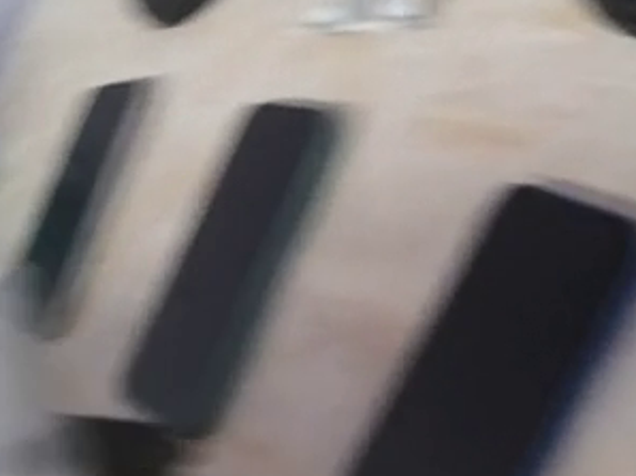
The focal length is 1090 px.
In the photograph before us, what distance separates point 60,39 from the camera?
2.391ft

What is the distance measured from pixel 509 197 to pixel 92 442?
0.596 feet

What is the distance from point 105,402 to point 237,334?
10.0 cm

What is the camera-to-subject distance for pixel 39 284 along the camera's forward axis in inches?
22.78

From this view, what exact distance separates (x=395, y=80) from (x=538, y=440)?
19.0 cm

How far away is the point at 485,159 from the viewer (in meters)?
0.393

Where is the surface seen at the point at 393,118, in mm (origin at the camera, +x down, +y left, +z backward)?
(-48, -30, -440)

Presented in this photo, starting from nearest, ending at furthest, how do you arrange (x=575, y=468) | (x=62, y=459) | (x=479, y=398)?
(x=62, y=459)
(x=575, y=468)
(x=479, y=398)

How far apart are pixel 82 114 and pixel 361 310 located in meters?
0.287

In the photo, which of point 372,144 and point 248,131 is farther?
point 248,131

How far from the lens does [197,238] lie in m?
0.485

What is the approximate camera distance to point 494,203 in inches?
14.98

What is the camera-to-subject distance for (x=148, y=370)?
0.471 meters

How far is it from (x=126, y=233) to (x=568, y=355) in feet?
0.964

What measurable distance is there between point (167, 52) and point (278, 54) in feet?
0.351

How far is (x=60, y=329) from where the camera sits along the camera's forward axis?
55.6 cm

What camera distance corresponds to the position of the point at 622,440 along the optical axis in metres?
0.302

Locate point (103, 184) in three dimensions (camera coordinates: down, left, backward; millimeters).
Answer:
(-29, 113, -574)

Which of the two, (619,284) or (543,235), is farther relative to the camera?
(543,235)

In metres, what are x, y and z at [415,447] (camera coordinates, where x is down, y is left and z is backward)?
(0.067, -0.031, -0.345)

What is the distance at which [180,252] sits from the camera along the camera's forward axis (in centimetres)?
49.2

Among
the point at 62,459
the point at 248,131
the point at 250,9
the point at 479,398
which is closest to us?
the point at 62,459
